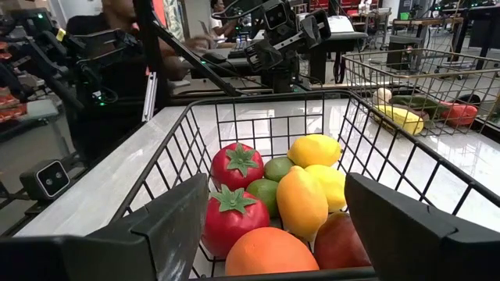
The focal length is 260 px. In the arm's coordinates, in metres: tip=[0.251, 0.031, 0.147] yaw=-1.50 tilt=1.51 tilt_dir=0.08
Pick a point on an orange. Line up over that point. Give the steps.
Orange: pixel (268, 252)
Spot straight below the gripper: below the picture
Offset right in the picture ~ -0.006 m
Offset up in the picture ~ 0.043 m
Picture right, in the arm's axes = (cos(yaw), sin(yaw)) = (cos(-1.50), sin(-1.50)) = (0.071, -0.997)
Picture up, in the arm's axes = (-sin(yaw), cos(yaw)) = (0.997, 0.071)
Move = offset right * picture right + offset up * picture up = -0.006 * (0.071, -0.997) + 0.043 * (0.997, 0.071) = (0.042, 0.009) m
Target = tip + move = (0.251, 0.031) + (0.042, 0.009) = (0.293, 0.040) m
Distance to move = sqrt(0.042**2 + 0.009**2) = 0.043 m
Lined up already (within 0.02 m)? 0.043 >= 0.02, so no
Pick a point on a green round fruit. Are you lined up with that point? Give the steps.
Green round fruit: pixel (262, 187)
Spot straight below the gripper: below the picture
Offset right in the picture ~ -0.009 m
Offset up in the picture ~ 0.160 m
Picture right, in the arm's axes = (cos(yaw), sin(yaw)) = (cos(-1.50), sin(-1.50)) = (0.071, -0.997)
Picture up, in the arm's axes = (-sin(yaw), cos(yaw)) = (0.997, 0.071)
Move = offset right * picture right + offset up * picture up = -0.009 * (0.071, -0.997) + 0.160 * (0.997, 0.071) = (0.159, 0.020) m
Target = tip + move = (0.251, 0.031) + (0.159, 0.020) = (0.410, 0.051) m
Distance to move = sqrt(0.159**2 + 0.020**2) = 0.160 m
Lined up (within 0.02 m)? 0.160 >= 0.02, so no
